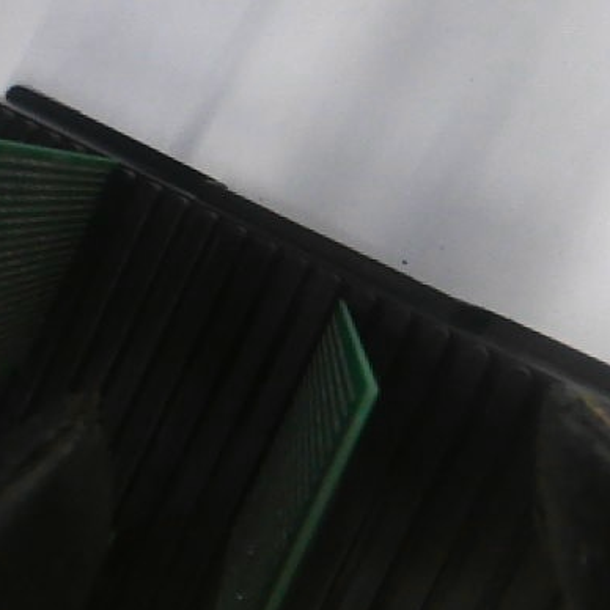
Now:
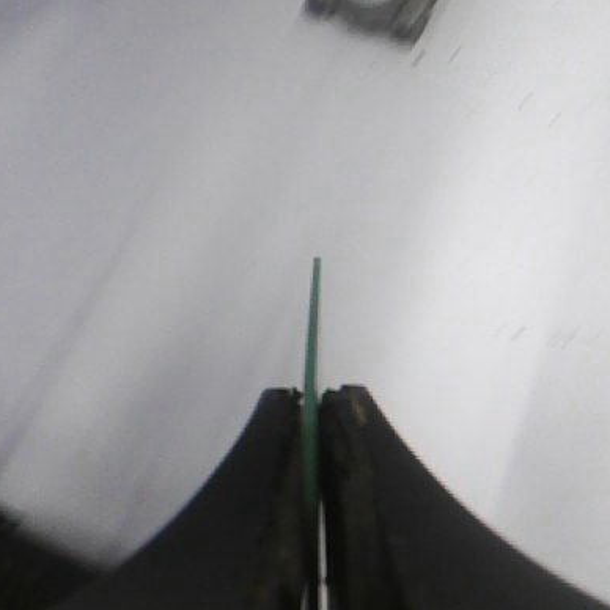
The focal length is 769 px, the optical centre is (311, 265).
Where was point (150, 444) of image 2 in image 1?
[374, 105]
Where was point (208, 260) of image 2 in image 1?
out of view
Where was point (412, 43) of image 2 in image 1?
out of view
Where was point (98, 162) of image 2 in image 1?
out of view
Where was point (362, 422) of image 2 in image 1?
on the gripper
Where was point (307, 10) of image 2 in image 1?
out of view
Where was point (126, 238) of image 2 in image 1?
out of view
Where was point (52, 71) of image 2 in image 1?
out of view
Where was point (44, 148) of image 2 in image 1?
out of view
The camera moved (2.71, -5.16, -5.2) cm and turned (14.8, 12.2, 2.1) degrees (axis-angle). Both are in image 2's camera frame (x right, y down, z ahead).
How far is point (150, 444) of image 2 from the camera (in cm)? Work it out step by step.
In image 1: (374, 105)
Lens distortion: small
Without the rotation = (374, 105) rotated by (-14.8, -12.2, -2.1) degrees = (207, 307)
Parallax in y = 307 − 444 = -137 px
Pixels from centre = 307 − 265 = 42 px
Depth = (focal length × move down − pixels from centre × move ahead) ÷ parallax = (769 × (-5.16) − 42 × (-5.2)) ÷ (-137) = (-3968.04 − (-218.4)) ÷ (-137) = -3749.64 ÷ (-137) = 27.4 cm
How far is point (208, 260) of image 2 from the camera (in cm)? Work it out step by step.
In image 1: out of view, so can't triangulate
Depth by eye ≈ 30.4 cm
